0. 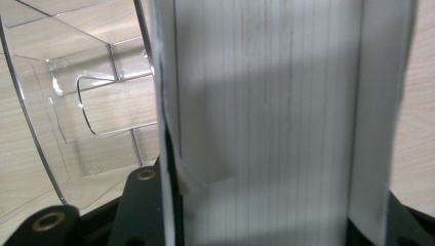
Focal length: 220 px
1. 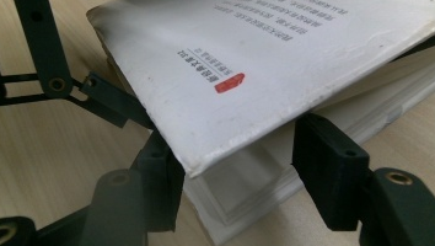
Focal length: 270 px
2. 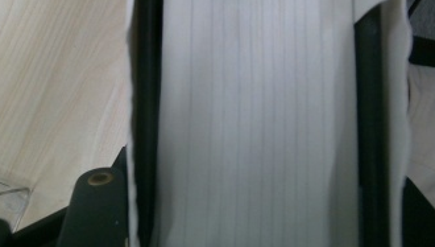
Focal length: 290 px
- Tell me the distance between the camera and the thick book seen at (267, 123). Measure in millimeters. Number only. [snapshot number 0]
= 58
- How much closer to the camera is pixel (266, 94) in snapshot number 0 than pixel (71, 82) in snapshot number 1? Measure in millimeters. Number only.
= 43
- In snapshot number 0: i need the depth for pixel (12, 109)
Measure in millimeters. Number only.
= 259
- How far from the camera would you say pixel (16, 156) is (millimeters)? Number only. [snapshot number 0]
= 266
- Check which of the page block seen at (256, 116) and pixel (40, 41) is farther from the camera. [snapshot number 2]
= pixel (40, 41)
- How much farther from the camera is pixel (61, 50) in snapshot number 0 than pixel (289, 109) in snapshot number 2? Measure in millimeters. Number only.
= 178
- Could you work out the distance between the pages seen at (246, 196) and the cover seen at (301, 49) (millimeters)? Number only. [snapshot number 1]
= 73
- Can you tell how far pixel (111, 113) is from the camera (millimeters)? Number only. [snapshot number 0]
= 257
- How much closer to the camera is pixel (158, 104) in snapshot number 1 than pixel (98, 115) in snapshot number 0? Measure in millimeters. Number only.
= 189
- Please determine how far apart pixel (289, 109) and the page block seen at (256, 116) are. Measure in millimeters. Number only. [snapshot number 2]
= 8
